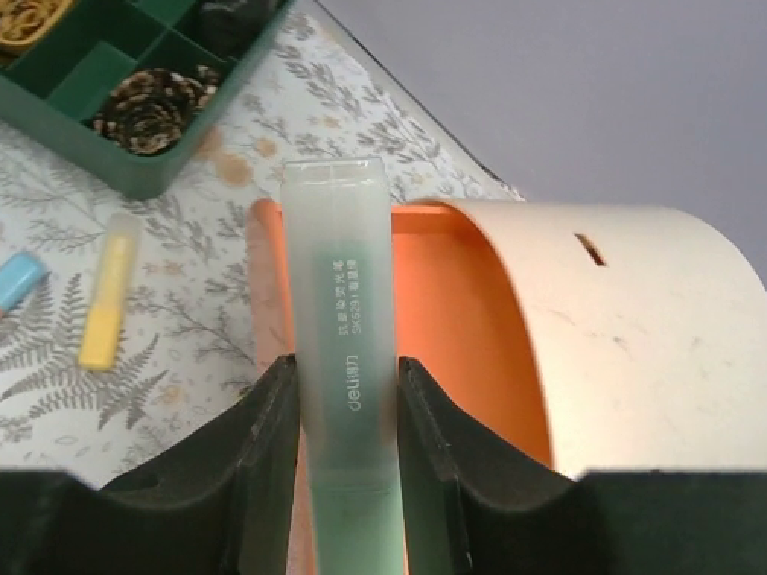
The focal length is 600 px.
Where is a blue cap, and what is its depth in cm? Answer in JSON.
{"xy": [8, 286], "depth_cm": 40.1}
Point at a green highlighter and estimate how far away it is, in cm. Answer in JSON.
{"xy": [335, 203], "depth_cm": 13.0}
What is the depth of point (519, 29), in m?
0.494
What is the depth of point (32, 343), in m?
0.413
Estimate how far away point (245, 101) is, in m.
0.524
